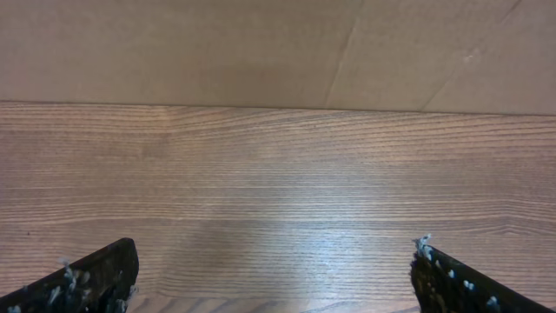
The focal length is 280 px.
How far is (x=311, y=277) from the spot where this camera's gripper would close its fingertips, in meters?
0.27

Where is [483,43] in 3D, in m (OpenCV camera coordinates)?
(0.218, -0.121, 0.298)

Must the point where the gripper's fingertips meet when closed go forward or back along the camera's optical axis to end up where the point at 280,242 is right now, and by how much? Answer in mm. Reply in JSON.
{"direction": "forward", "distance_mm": 254}

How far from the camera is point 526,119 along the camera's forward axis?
0.42 meters

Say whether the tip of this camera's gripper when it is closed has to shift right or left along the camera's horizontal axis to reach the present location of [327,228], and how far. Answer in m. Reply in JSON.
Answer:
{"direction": "right", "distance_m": 0.063}

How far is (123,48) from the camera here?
313 millimetres

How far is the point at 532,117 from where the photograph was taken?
1.386ft

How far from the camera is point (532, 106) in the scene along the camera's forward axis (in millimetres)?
404

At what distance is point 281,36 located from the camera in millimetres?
295

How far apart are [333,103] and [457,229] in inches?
9.15

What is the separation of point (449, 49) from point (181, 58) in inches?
11.87

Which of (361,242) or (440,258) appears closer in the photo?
(440,258)

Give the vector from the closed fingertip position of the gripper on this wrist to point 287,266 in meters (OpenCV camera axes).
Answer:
(0.012, 0.098, 0.244)

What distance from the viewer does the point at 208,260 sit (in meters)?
0.34

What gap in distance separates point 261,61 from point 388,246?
0.27m

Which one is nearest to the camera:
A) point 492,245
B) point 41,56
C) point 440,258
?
point 440,258

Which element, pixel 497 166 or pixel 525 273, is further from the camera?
pixel 497 166

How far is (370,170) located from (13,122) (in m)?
0.51

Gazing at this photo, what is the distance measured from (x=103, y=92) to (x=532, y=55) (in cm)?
53.6

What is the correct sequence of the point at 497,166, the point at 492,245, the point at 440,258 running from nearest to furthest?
the point at 440,258 → the point at 492,245 → the point at 497,166

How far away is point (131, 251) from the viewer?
92mm

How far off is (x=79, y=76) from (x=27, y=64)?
5.5cm

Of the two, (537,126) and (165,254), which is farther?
(537,126)

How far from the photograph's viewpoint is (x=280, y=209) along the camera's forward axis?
364 millimetres

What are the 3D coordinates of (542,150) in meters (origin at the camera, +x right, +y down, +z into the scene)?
(0.380, -0.009, 0.403)

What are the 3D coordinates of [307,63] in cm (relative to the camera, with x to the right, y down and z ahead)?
(3.4, -11.0, 33.1)

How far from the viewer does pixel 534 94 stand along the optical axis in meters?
0.38
